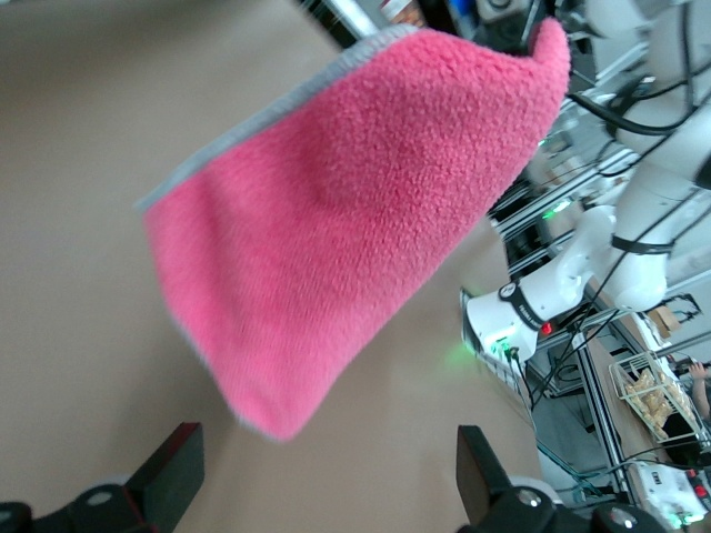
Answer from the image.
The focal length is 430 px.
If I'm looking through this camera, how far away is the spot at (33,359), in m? 0.37 m
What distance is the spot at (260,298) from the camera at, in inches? 9 in
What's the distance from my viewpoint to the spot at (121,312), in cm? 45 cm
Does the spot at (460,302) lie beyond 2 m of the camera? nope
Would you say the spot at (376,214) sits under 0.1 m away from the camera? nope
